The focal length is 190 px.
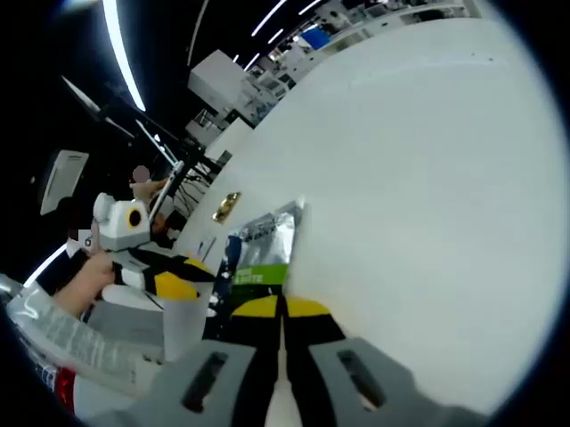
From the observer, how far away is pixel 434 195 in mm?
82

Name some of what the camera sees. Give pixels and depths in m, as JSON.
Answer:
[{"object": "gold sachet", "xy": [225, 206], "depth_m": 0.332}]

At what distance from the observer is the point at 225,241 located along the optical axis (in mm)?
249

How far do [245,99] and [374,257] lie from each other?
444.3 centimetres

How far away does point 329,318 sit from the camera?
0.08m

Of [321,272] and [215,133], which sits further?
[215,133]

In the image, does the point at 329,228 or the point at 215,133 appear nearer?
the point at 329,228

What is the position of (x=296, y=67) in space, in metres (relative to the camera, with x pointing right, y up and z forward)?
(0.196, 2.187, 2.184)

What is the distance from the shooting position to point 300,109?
36.6 cm

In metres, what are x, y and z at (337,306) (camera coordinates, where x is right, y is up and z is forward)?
(0.031, -0.053, 0.092)

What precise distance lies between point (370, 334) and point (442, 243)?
2.25 inches

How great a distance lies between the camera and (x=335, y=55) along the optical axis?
59.9 centimetres

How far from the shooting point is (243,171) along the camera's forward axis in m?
0.39

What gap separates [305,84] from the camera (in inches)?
21.48

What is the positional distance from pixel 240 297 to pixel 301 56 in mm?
3168

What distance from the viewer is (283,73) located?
2.46 metres

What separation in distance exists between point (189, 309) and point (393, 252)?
26.1 cm

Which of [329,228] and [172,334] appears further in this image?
[172,334]
